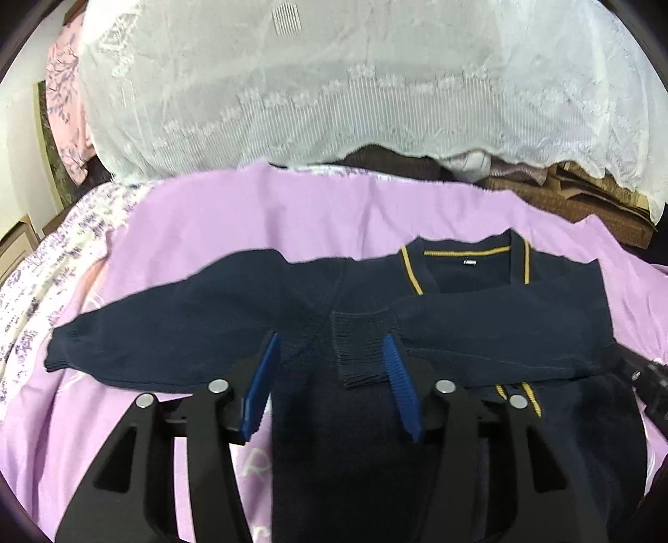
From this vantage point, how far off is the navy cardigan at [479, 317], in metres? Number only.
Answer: 0.19
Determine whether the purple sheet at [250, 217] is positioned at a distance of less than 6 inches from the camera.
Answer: No.
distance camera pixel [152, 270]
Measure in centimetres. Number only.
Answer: 26
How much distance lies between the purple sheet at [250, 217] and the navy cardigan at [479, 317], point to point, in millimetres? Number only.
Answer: 268
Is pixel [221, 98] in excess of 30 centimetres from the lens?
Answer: Yes.
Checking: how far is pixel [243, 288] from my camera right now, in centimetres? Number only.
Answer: 20
